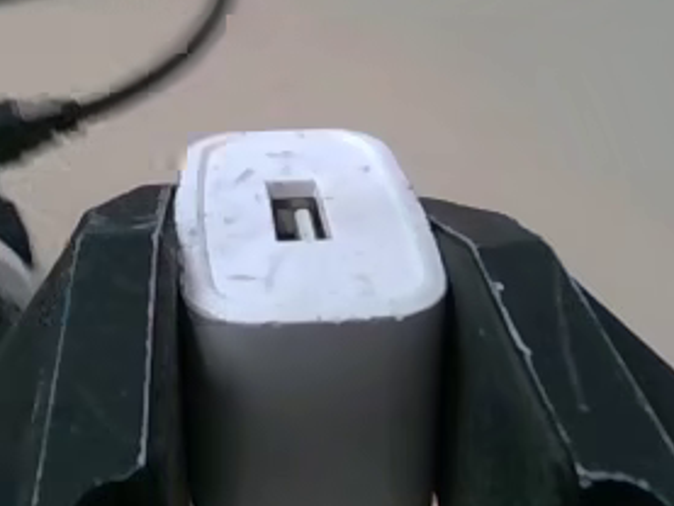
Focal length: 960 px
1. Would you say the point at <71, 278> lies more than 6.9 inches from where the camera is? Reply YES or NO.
NO
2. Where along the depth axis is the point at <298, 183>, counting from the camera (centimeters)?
8.9 centimeters
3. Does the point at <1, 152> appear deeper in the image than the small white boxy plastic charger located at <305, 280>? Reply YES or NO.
YES
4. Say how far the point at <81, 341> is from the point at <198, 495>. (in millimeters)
24 millimeters
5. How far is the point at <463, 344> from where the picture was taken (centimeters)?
7.9 centimeters
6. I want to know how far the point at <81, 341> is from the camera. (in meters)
0.067 meters
